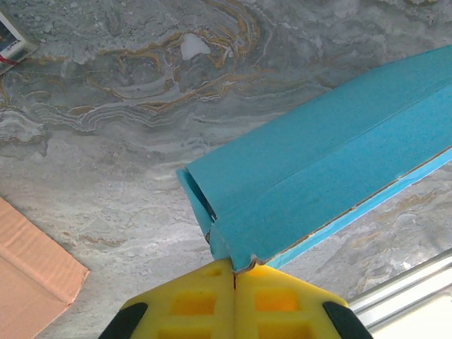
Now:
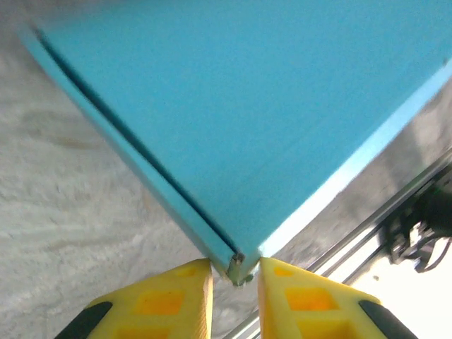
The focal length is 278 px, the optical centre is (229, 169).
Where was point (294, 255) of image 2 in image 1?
[366, 272]
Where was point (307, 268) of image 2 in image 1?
[379, 284]
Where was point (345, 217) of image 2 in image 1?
[424, 244]
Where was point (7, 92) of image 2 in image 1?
[182, 160]
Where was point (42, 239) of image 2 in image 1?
[193, 243]
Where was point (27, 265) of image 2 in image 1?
[185, 258]
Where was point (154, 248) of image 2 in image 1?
hidden
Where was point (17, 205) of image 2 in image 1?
[183, 224]
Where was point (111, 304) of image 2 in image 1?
on the gripper
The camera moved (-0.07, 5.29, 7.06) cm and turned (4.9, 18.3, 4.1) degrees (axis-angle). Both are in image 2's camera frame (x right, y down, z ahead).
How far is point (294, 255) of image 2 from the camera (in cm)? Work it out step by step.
Match in image 1: (366, 272)
Lens distortion: small
With the camera's turn undone = (366, 272) rotated by (-4.9, -18.3, -4.1) degrees = (277, 282)
Disparity in y = 282 − 255 = 27 px
Pixels from centre = 282 − 169 = 113 px
Depth = (focal length × move down − pixels from centre × move ahead) ÷ disparity = (278 × 5.29 − 113 × 7.06) ÷ 27 = (1470.62 − 797.78) ÷ 27 = 672.84 ÷ 27 = 24.9 cm
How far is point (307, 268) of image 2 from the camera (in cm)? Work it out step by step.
Match in image 1: (379, 284)
Lens distortion: small
With the camera's turn undone = (379, 284) rotated by (-4.9, -18.3, -4.1) degrees = (289, 291)
Disparity in y = 291 − 268 = 23 px
Pixels from centre = 291 − 169 = 122 px
Depth = (focal length × move down − pixels from centre × move ahead) ÷ disparity = (278 × 5.29 − 122 × 7.06) ÷ 23 = (1470.62 − 861.32) ÷ 23 = 609.3 ÷ 23 = 26.5 cm
